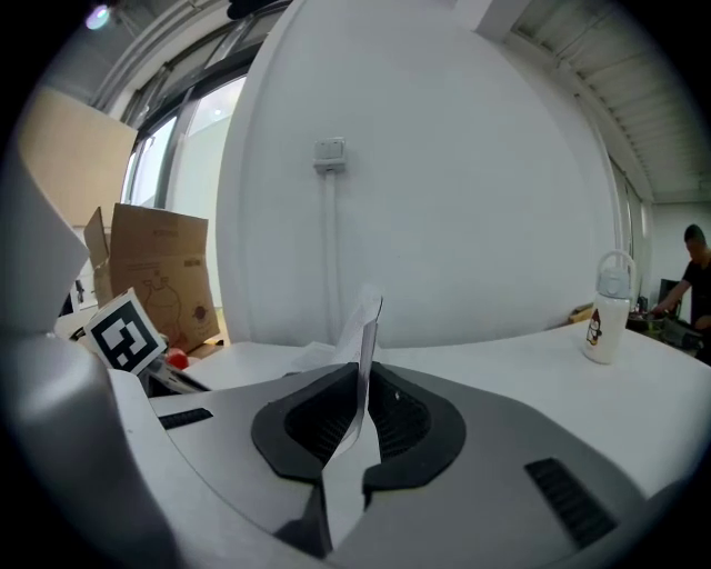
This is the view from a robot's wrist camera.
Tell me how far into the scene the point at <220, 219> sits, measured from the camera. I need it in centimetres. 40.7 cm
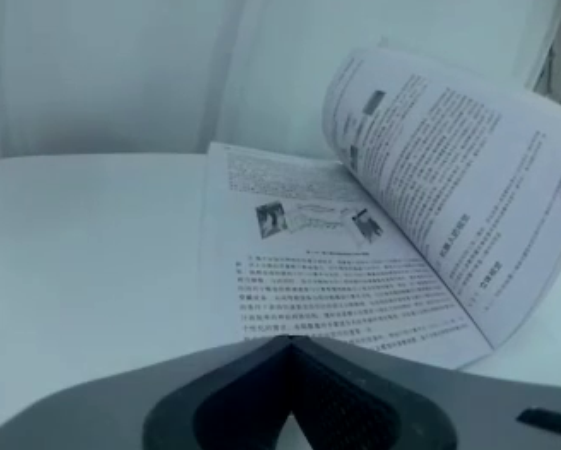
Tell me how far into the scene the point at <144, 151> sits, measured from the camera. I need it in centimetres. 30.8 cm
